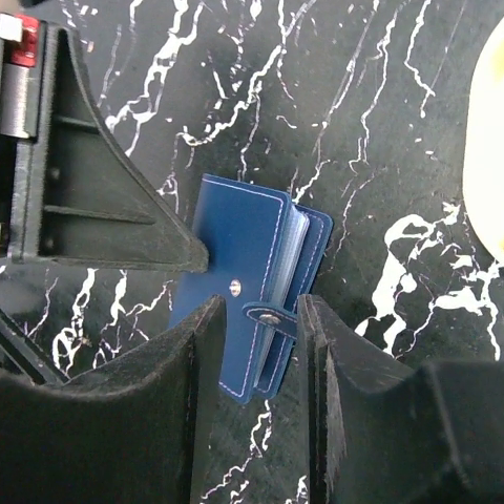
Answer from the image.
**Question:** Horizontal alignment with the tan tray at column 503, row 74 requires moving which way, left or right?
**Answer:** right

**Question:** Tell me the along-axis distance from the gripper's tips to the tan tray. (Unit: centimetres)
**Answer:** approximately 6.5 centimeters

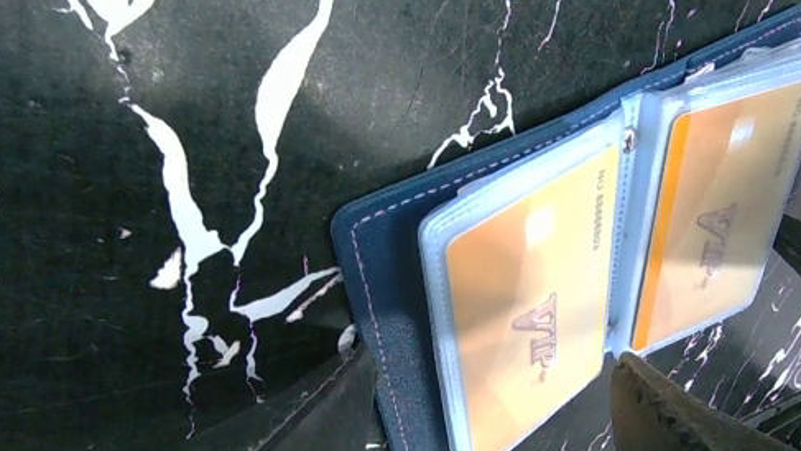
**Question:** Horizontal alignment with the orange credit card at column 731, row 160 requires moving which way, left or right?
**Answer:** right

**Question:** Tell me the along-axis distance from the gripper's tips to the orange credit card at column 731, row 160. (Unit: centimetres)
**Answer:** approximately 6.0 centimeters

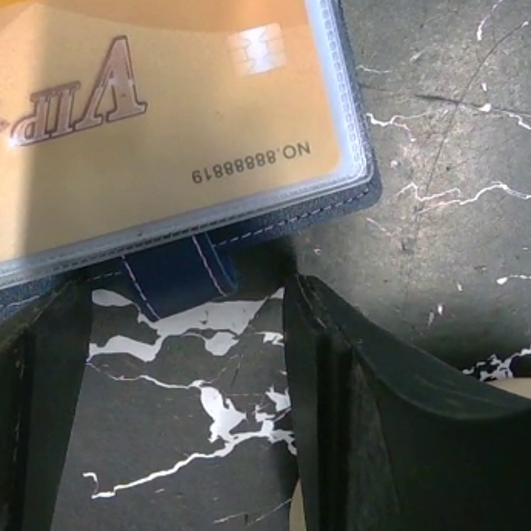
**Question:** Tell me the along-axis distance from the gripper's tips to the card at column 133, row 85. (Unit: centimetres)
**Answer:** approximately 1.4 centimeters

